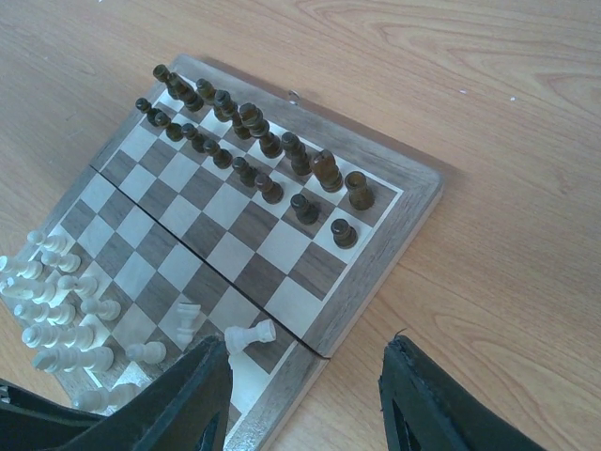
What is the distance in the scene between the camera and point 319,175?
0.246 metres

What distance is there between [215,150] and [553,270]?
246 millimetres

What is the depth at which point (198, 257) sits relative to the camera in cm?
28.0

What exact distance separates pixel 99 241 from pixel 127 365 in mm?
112

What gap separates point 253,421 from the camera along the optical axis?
229mm

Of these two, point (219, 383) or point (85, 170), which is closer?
point (219, 383)

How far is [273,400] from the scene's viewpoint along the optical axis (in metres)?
0.230

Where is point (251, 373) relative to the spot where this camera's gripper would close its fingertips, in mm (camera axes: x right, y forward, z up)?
(-33, 144, -63)

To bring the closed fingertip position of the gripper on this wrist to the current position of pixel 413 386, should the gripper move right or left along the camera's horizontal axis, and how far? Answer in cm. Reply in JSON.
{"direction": "right", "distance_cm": 2.0}

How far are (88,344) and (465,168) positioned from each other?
0.314 metres

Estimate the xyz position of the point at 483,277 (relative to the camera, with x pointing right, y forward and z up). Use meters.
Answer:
(0.119, 0.240, -0.035)

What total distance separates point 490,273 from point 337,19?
270mm

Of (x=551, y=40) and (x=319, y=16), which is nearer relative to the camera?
(x=551, y=40)

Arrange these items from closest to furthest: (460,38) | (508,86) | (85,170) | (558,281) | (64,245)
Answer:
(558,281) < (508,86) < (460,38) < (64,245) < (85,170)

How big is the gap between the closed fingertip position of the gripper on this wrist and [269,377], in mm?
155

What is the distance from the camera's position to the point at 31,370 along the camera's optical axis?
32.4 centimetres

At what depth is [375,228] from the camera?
24.6 cm

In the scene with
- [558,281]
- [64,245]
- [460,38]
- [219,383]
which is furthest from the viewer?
[64,245]

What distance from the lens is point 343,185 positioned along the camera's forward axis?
26.5cm

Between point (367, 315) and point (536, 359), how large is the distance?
0.103 metres

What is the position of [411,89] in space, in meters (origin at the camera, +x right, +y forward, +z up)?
(0.091, 0.301, 0.111)

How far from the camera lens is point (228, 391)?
0.093 meters

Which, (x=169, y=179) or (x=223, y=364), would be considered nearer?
(x=223, y=364)

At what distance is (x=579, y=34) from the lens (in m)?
0.273

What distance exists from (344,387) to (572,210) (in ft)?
0.618

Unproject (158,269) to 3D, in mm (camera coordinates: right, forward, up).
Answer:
(-112, 288, -35)

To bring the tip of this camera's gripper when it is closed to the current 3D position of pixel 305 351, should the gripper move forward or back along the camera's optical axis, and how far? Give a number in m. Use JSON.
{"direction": "forward", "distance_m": 0.138}
